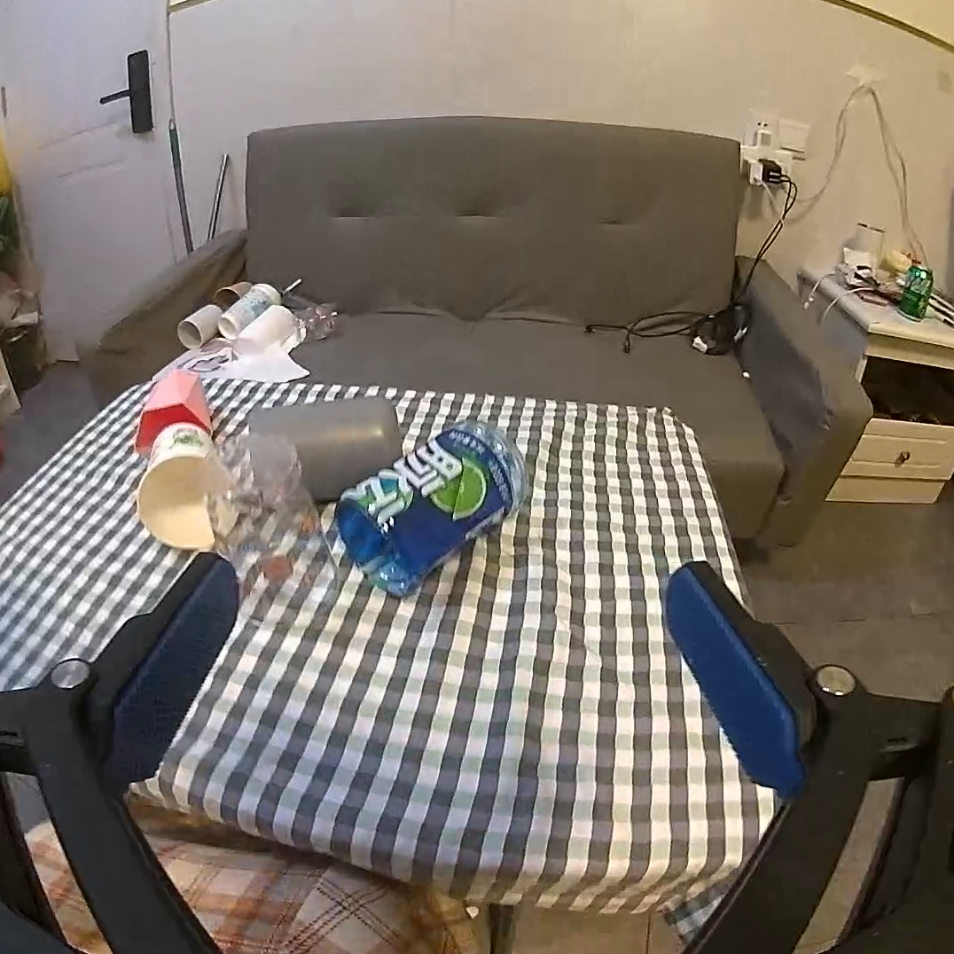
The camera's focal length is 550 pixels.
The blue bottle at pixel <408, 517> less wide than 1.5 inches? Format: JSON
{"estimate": false}

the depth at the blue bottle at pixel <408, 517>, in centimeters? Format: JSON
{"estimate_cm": 28.8}

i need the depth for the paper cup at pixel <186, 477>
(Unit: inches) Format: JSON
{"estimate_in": 13.0}

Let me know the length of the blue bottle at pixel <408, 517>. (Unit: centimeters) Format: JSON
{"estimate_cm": 12.2}

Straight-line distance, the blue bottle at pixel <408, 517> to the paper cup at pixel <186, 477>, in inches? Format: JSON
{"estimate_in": 6.3}

